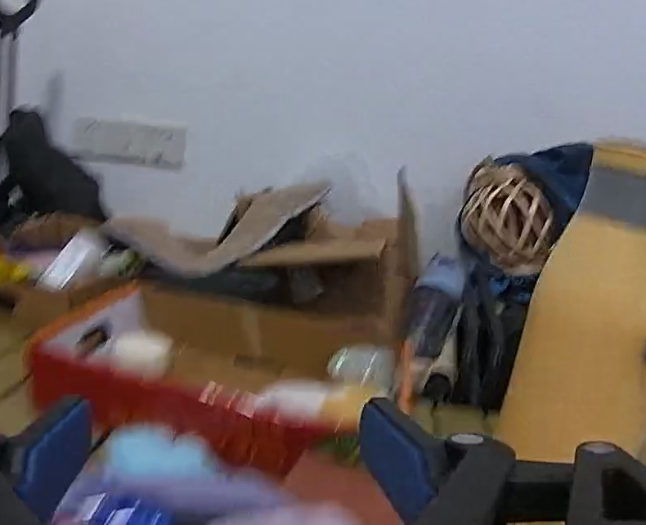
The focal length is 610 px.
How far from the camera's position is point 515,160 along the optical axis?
3.460 feet

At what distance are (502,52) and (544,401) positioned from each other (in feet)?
2.816

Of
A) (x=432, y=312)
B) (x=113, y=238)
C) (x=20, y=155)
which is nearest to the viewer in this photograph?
(x=432, y=312)

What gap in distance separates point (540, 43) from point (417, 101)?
0.287m

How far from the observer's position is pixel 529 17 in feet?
3.617

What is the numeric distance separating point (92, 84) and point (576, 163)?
3.230ft

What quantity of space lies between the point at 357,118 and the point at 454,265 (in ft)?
1.439

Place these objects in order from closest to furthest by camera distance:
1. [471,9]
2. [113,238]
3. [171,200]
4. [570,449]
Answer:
[570,449] < [113,238] < [471,9] < [171,200]

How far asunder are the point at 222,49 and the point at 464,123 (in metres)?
0.503

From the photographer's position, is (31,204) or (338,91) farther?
(338,91)

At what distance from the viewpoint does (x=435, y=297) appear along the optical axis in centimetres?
81.8

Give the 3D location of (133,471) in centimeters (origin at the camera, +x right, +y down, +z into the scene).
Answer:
(-12.9, 14.7, 39.3)

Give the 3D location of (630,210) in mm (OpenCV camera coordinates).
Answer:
(239, -39, 427)

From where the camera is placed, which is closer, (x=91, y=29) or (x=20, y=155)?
(x=20, y=155)

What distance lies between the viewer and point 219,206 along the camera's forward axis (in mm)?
1232

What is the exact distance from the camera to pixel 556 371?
0.453 m

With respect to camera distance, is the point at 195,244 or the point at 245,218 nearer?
the point at 245,218

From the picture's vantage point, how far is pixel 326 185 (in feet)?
3.240

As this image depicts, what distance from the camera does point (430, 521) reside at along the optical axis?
7.3 centimetres

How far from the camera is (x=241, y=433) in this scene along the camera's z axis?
0.455m

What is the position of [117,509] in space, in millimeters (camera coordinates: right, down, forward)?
(-118, 148, 325)

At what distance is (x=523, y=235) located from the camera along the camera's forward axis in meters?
1.011

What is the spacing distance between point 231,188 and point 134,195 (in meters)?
0.213
